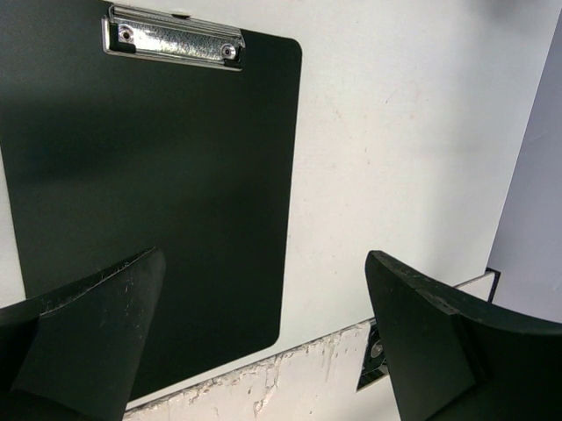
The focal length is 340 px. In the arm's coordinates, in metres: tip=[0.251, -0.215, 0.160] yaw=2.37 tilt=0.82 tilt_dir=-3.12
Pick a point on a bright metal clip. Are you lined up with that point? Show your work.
Bright metal clip: at (176, 39)
Spot straight below the gripper: (157, 189)
Gap right in the image ≈ 0.022 m
Gap up in the image ≈ 0.102 m
Image right, in the arm's axes = (cos(yaw), sin(yaw)) = (cos(2.37), sin(2.37)) = (-0.717, 0.697)
Image up, in the arm's axes = (-sin(yaw), cos(yaw)) = (-0.697, -0.717)
Move = gap right × image right + gap up × image up = 0.022 × (-0.717, 0.697) + 0.102 × (-0.697, -0.717) = (-0.087, -0.058) m
Goal = tip + move = (0.251, -0.215) + (-0.087, -0.058) = (0.164, -0.273) m
Distance to move = √((-0.087)² + (-0.058)²) = 0.105 m
Lined up (within 0.02 m)? 0.105 ≥ 0.02, so no
